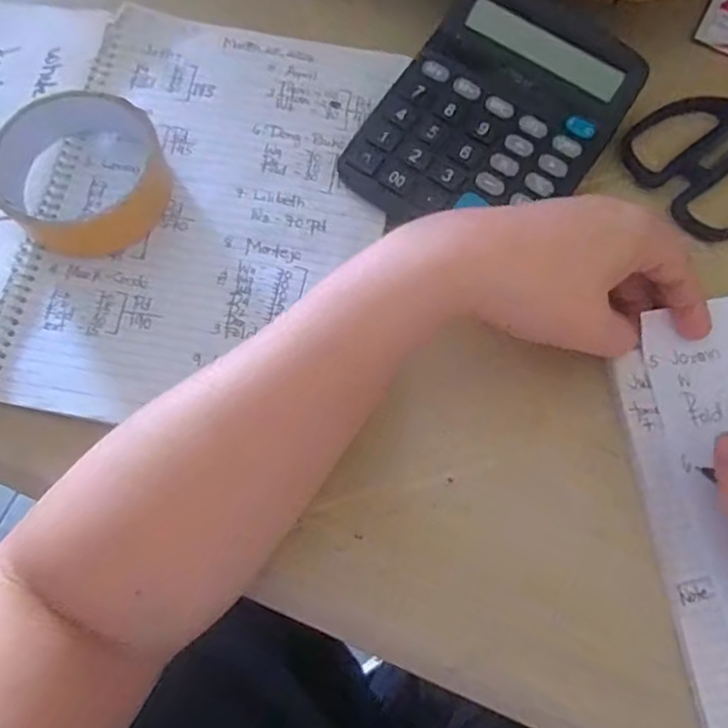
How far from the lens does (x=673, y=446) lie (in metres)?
0.331

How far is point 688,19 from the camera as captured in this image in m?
0.406

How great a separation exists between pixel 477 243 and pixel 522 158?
0.377 feet

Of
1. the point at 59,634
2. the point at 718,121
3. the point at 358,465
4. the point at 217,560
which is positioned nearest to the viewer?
the point at 59,634

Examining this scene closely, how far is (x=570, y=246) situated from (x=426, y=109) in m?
0.143

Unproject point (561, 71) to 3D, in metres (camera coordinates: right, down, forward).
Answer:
(0.110, -0.162, 0.372)

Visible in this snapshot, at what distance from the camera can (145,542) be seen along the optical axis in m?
0.266

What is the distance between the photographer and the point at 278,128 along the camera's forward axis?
0.391 metres

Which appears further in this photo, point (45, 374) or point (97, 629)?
point (45, 374)

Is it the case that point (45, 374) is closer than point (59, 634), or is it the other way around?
point (59, 634)

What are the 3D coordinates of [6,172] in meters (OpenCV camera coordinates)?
(-0.187, -0.101, 0.364)

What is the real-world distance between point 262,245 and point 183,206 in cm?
5.0

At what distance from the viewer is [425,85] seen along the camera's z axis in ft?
1.239

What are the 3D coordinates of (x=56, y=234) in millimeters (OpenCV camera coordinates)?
(-161, -68, 363)

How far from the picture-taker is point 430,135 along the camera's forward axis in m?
0.369

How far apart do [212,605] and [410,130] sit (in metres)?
0.261

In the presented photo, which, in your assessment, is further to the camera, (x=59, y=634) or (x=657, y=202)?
(x=657, y=202)

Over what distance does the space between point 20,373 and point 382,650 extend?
231mm

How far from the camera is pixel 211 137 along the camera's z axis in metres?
0.391

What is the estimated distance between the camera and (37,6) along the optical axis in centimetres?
42.8

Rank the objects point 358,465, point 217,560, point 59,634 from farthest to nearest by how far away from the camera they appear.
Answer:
point 358,465 → point 217,560 → point 59,634

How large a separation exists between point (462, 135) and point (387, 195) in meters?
0.053

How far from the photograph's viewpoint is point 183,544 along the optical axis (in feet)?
0.900
